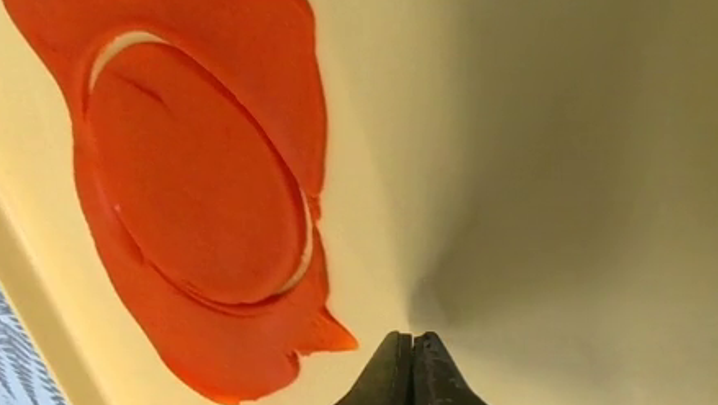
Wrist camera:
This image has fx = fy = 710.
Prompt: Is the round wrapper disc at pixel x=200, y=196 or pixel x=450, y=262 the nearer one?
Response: pixel x=450, y=262

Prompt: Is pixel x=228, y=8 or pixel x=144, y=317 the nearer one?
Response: pixel x=228, y=8

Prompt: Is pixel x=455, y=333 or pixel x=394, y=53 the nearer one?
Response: pixel x=394, y=53

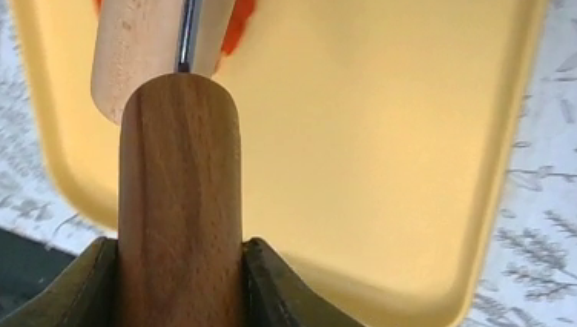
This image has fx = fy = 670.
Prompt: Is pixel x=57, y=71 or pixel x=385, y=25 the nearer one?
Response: pixel x=385, y=25

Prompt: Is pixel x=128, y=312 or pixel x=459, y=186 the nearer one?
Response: pixel x=128, y=312

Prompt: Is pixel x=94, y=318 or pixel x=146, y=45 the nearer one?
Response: pixel x=94, y=318

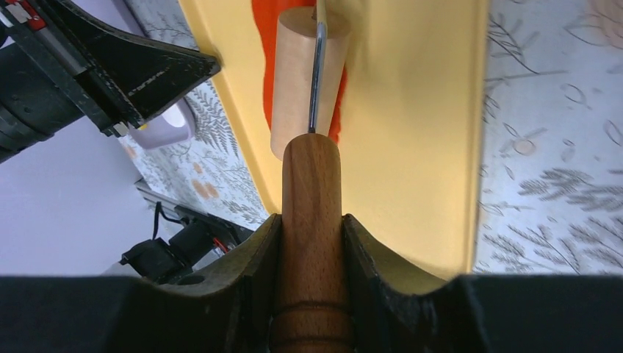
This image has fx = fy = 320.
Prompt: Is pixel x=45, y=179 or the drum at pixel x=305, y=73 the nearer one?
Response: drum at pixel x=305, y=73

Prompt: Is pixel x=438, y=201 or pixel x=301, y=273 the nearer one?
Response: pixel x=301, y=273

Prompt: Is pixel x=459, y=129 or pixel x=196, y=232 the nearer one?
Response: pixel x=459, y=129

